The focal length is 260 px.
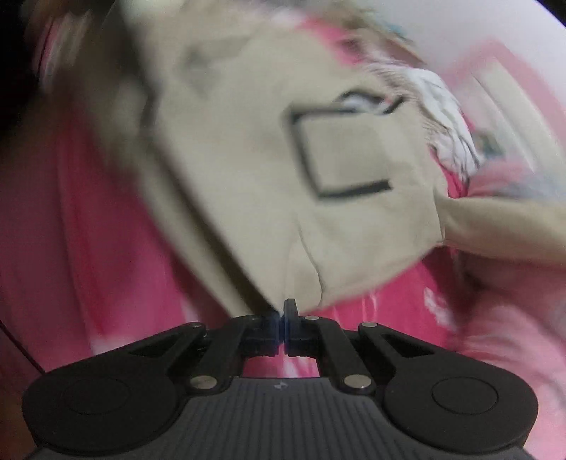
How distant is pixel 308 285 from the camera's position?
18.6cm

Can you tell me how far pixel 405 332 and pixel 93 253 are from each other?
0.932 feet

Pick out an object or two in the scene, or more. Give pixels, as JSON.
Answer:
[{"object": "hoodie", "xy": [283, 177]}]

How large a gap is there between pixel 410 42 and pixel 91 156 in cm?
179.3

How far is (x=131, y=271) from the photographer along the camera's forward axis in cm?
15.7

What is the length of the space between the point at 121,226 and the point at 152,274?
0.042 meters

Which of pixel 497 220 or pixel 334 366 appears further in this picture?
pixel 497 220

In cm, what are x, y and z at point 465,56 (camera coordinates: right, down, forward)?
(96.9, -98.3, 87.8)

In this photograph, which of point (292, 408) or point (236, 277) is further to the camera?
point (236, 277)

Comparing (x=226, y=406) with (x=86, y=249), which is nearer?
(x=226, y=406)

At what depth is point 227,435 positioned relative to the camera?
42 mm

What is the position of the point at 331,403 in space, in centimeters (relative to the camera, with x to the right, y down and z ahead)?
(1.1, 3.6, 5.1)

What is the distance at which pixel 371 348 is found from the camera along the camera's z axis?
7.5cm

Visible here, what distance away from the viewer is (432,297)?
28.8 centimetres

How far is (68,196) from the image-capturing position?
0.493ft

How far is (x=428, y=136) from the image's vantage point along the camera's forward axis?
50.8cm

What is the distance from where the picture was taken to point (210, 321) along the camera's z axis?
0.169 meters

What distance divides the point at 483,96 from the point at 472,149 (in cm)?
78.1
